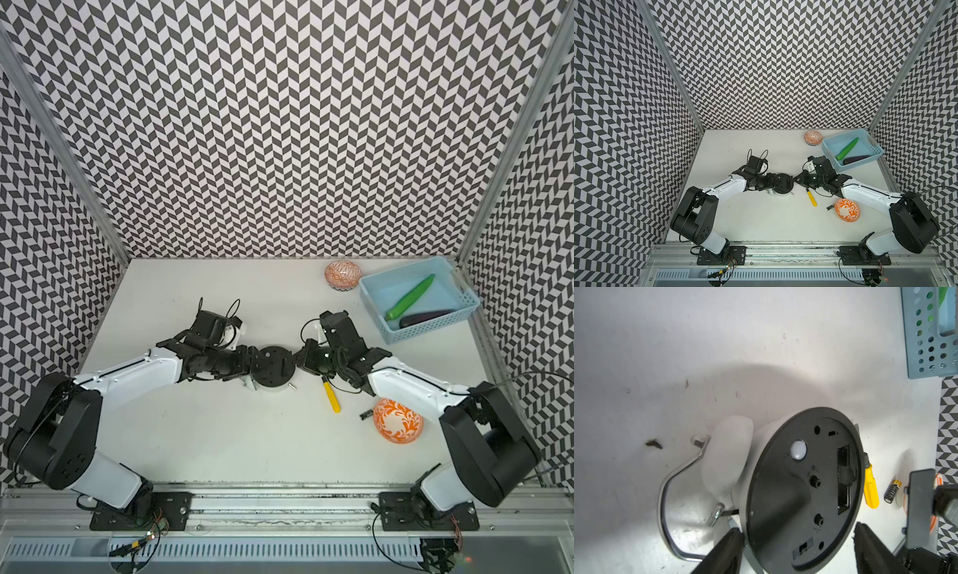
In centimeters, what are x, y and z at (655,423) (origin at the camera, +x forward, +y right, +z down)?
(11.3, -7.2, -0.4)

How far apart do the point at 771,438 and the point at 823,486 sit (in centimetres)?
6.2

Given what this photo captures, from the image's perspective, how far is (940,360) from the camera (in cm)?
26.5

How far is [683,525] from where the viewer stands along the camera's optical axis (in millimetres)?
123

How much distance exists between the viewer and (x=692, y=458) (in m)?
0.124

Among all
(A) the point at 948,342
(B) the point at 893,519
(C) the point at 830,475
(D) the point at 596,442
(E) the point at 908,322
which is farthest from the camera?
(B) the point at 893,519

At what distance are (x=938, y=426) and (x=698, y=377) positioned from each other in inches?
28.77

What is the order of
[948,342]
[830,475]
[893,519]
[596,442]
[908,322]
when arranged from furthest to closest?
[893,519] > [908,322] > [948,342] > [830,475] > [596,442]

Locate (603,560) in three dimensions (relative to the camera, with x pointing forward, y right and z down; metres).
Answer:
(0.103, -0.098, 0.074)

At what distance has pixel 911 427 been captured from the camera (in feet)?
1.143

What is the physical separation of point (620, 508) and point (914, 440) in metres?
0.521

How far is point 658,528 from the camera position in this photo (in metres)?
0.116

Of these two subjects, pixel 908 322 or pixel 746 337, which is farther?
pixel 908 322

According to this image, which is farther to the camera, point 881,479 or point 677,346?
point 881,479

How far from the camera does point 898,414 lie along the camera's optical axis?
0.310 m

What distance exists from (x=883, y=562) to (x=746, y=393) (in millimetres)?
133

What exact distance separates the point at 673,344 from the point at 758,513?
11.9 centimetres

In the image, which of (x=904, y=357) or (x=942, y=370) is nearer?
(x=942, y=370)

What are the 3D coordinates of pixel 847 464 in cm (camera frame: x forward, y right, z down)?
(14.2, 7.5, 2.9)

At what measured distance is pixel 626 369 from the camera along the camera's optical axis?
4.11 inches

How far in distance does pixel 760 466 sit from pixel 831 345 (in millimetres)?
182

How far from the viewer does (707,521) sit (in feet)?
0.433

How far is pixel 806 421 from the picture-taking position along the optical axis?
0.116 meters
